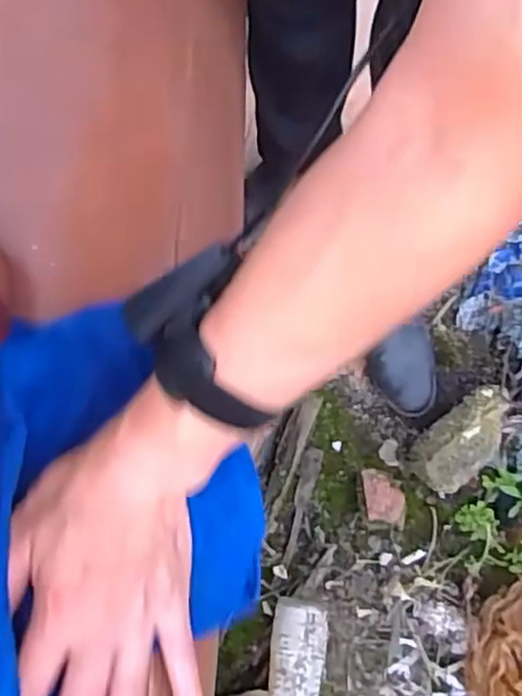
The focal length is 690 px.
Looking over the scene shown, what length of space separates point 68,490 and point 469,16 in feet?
0.920

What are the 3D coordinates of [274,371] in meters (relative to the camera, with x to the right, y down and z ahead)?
(0.006, 0.011, 0.323)

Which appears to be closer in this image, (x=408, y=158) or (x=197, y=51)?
(x=408, y=158)

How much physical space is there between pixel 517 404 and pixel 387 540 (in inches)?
11.15

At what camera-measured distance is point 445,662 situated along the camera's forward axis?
85.9 centimetres

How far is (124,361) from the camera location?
41.8 cm

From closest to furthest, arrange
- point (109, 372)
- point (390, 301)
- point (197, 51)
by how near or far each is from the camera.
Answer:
point (390, 301), point (109, 372), point (197, 51)

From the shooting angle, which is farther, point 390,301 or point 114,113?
point 114,113

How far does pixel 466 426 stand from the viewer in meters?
0.934

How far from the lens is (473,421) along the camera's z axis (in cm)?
92.9

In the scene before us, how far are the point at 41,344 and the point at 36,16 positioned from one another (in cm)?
27.1

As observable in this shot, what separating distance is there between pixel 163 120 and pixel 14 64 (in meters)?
0.115

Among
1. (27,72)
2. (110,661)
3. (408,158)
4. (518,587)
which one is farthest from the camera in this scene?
(518,587)

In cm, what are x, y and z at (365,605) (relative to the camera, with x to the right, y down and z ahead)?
(13.6, 33.7, 91.2)

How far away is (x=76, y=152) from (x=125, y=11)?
0.417ft

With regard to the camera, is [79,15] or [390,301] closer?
[390,301]

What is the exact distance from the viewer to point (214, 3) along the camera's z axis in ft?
1.976

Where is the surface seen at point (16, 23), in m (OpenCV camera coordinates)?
(-0.182, -0.241, 0.507)

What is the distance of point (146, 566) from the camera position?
365 millimetres

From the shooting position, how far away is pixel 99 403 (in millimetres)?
404

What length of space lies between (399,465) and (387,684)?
0.922 feet

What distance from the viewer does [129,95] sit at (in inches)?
20.05

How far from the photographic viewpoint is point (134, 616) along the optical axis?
36.0cm
